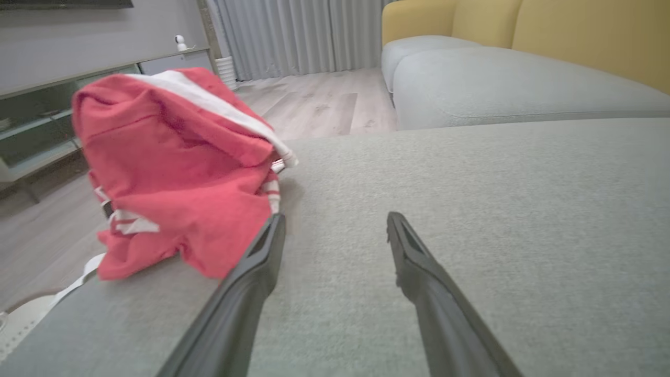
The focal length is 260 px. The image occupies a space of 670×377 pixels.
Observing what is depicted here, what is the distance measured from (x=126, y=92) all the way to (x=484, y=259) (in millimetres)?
296

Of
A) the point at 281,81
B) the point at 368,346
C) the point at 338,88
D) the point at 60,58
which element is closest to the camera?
the point at 368,346

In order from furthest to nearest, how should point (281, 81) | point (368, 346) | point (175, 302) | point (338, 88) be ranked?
point (281, 81) → point (338, 88) → point (175, 302) → point (368, 346)

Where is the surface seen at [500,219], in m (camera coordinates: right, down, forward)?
(0.133, 0.015, 0.204)

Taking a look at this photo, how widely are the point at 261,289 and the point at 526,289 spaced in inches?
6.49

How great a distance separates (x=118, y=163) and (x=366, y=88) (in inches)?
96.15

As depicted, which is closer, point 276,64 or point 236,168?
point 236,168

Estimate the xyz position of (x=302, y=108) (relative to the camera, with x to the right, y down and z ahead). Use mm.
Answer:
(-262, -737, 2035)

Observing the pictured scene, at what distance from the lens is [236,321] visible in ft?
0.210

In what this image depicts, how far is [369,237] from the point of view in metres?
0.209

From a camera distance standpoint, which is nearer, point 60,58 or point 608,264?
point 608,264

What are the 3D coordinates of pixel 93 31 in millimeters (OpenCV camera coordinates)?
(-1712, -1201, 1701)

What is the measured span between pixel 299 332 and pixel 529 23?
164.1cm

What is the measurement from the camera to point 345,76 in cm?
298.6

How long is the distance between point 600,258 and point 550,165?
124mm

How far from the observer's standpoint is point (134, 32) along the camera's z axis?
6.612 ft

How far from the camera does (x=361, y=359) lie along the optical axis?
0.142m

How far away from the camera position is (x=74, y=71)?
1591mm

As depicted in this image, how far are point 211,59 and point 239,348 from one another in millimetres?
3097

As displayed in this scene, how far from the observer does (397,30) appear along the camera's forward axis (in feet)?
7.848

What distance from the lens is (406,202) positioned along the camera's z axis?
0.238 metres

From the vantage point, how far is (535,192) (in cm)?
22.3
